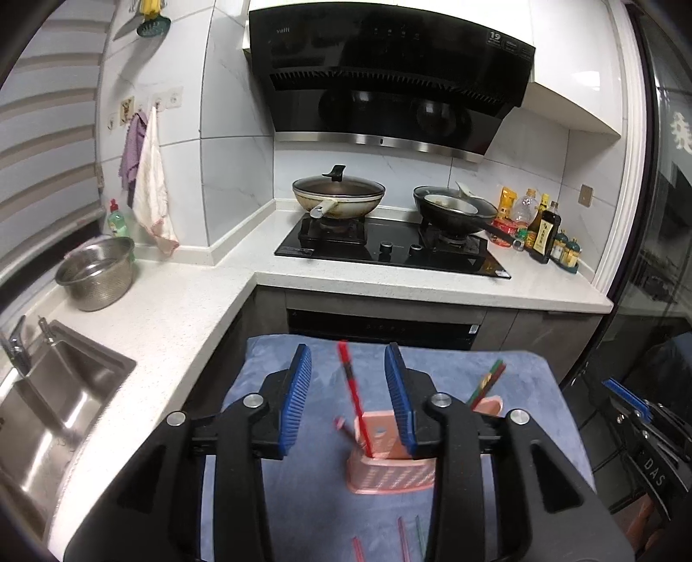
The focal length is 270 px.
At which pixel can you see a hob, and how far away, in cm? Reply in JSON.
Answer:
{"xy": [389, 250], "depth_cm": 80.0}

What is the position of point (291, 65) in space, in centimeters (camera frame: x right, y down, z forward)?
(-17.4, -67.2, 61.7)

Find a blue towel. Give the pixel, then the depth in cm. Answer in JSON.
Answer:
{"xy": [312, 496], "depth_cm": 28.0}

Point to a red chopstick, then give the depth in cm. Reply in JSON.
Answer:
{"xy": [354, 396], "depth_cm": 25.5}

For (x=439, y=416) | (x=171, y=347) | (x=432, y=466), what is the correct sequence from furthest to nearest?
(x=171, y=347)
(x=432, y=466)
(x=439, y=416)

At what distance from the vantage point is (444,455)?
0.06m

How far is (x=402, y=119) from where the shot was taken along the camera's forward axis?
862 millimetres

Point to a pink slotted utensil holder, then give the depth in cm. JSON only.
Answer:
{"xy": [389, 468], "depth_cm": 22.7}

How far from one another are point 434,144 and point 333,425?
1036 mm

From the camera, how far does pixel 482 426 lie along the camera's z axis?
0.223ft

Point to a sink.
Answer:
[65, 389]

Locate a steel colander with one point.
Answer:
[97, 274]

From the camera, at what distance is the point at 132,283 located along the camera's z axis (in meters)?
0.58

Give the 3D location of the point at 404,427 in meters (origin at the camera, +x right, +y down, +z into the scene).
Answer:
(0.018, 0.047, 0.075)

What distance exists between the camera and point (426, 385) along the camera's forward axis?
0.09m

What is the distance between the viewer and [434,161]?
1.04m

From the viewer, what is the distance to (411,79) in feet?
2.17

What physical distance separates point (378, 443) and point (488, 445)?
287 mm

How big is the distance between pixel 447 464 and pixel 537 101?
4.854ft

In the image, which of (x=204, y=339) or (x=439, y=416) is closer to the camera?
(x=439, y=416)

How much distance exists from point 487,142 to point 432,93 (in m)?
0.32

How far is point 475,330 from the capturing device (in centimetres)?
76.2

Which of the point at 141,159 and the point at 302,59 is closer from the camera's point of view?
the point at 141,159
